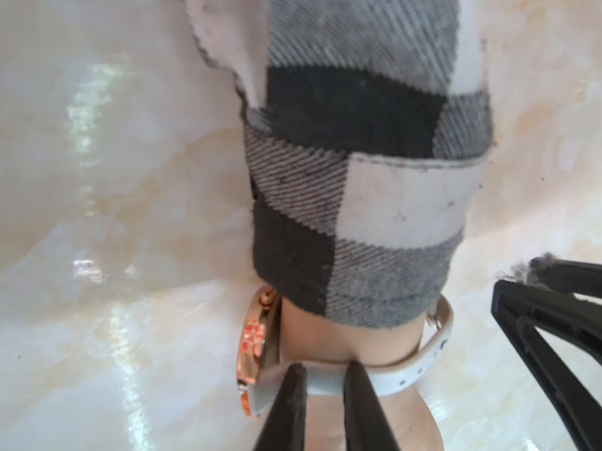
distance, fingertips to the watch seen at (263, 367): 2.0 centimetres.
